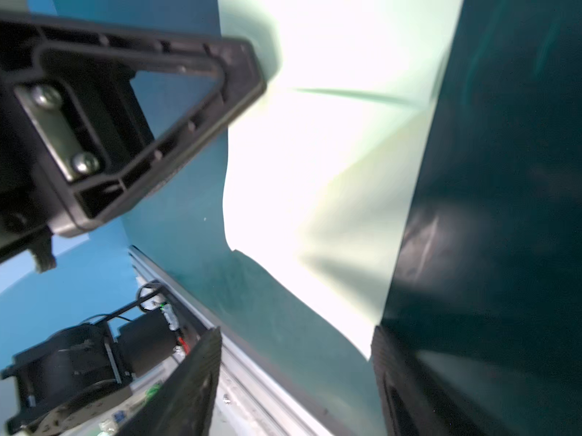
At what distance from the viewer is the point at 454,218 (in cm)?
6.7

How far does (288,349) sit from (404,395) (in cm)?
10.0

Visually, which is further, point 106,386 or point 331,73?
point 106,386

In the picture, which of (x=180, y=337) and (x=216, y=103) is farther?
(x=180, y=337)

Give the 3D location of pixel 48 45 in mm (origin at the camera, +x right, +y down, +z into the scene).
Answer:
(-74, -49, 72)

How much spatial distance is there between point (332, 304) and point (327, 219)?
4.0 centimetres

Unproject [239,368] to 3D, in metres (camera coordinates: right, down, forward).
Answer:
(-0.047, 0.130, 0.235)

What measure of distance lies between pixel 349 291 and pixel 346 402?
0.07m

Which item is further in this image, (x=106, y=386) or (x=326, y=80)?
(x=106, y=386)

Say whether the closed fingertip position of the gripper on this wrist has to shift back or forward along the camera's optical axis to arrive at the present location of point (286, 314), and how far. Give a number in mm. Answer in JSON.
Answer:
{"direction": "forward", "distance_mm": 51}

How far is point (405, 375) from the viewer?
0.07 metres

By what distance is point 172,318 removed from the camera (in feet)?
1.13

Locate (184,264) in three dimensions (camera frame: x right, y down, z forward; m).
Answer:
(-0.120, 0.048, 0.280)

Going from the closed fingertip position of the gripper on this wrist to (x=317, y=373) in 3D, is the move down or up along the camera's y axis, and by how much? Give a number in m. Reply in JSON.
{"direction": "down", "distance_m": 0.037}

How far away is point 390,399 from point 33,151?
0.14 meters

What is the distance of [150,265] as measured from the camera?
0.42 m

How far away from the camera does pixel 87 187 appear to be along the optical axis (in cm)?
8.2

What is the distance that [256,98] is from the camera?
0.09m

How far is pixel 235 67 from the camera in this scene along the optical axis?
0.08 meters

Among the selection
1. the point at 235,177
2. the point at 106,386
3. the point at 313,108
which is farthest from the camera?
the point at 106,386

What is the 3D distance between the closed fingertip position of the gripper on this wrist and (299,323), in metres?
0.05

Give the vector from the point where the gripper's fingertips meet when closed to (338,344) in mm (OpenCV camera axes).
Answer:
(23, 12, 24)

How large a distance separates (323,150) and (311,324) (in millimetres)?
87

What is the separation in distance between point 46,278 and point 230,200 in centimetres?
54.4

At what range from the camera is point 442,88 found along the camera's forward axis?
59 mm

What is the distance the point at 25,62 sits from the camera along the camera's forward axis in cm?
7.5

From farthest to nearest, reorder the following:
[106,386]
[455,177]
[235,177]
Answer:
[106,386] > [235,177] > [455,177]
